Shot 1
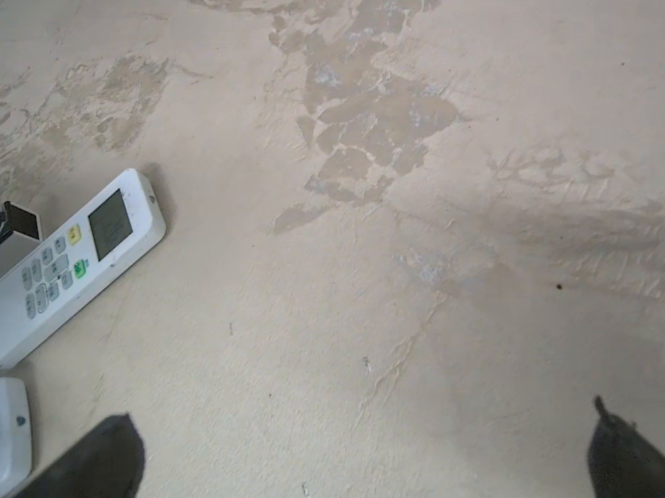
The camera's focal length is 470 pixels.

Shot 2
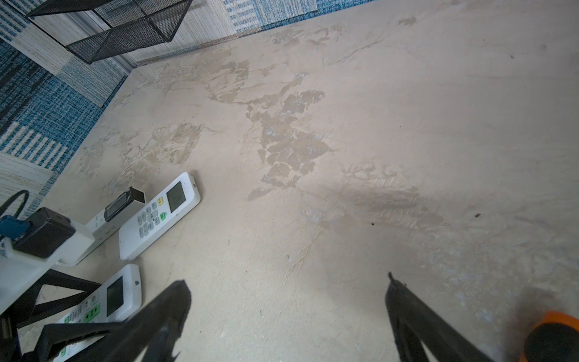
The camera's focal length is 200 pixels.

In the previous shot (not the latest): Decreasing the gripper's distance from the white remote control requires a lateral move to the left.
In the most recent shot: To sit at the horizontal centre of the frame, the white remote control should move right.
